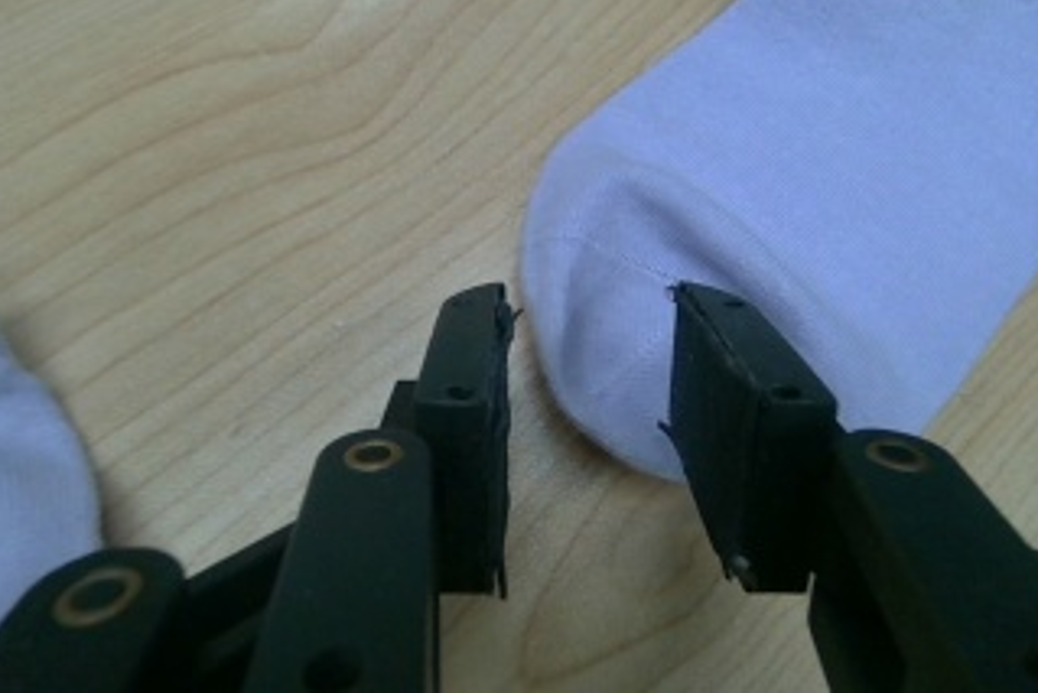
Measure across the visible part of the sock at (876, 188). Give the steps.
True size ≈ 8.1 cm
Edges: (704, 30), (1006, 307)
Size in pixels = √((1006 − 704)² + (307 − 30)²) = 410 px
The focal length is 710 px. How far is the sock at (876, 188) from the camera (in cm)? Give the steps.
Distance = focal length × true size / size in pixels = 710 × 8.1 / 410 = 14.0 cm
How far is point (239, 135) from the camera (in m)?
0.138
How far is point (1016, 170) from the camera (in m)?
0.141
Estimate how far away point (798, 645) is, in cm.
10.8
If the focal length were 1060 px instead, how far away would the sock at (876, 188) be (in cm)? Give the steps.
Distance = focal length × true size / size in pixels = 1060 × 8.1 / 410 = 20.9 cm
